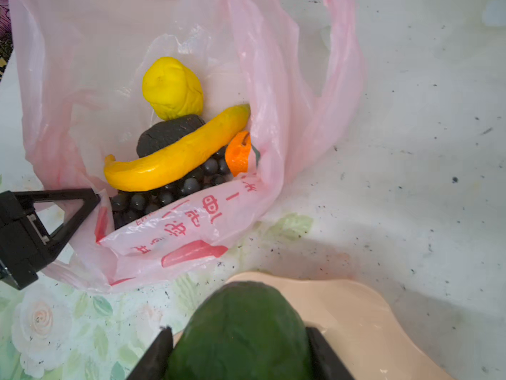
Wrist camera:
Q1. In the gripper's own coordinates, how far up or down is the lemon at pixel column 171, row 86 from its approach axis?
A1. Shift 7.6cm up.

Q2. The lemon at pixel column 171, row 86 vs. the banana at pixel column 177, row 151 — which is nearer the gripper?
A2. The banana is nearest.

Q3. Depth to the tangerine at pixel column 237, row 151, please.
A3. I'd estimate 25.5cm.

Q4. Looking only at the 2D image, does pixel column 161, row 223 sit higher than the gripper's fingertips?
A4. Yes.

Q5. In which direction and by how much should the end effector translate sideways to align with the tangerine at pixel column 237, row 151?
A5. I'd say 0.1cm right.

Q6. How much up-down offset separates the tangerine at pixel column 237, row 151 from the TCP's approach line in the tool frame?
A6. Roughly 1.9cm up.

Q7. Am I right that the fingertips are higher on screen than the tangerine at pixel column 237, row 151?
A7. No.

